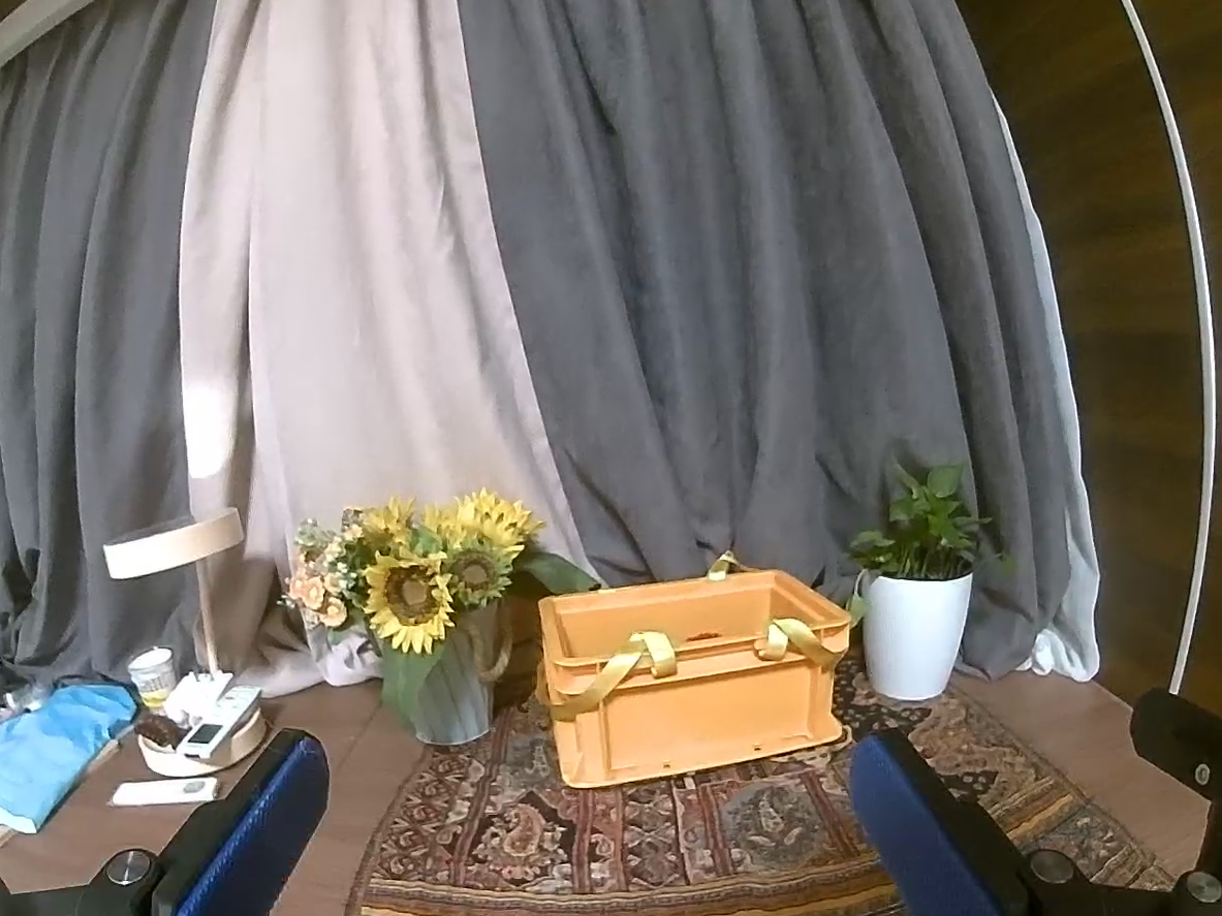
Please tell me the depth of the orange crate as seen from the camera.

The z-distance from the camera to the orange crate is 0.593 m.

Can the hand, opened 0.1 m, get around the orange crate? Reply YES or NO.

NO.

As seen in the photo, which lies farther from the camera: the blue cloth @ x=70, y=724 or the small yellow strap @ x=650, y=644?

In this photo, of the blue cloth @ x=70, y=724 and the small yellow strap @ x=650, y=644, the more distant one is the blue cloth.

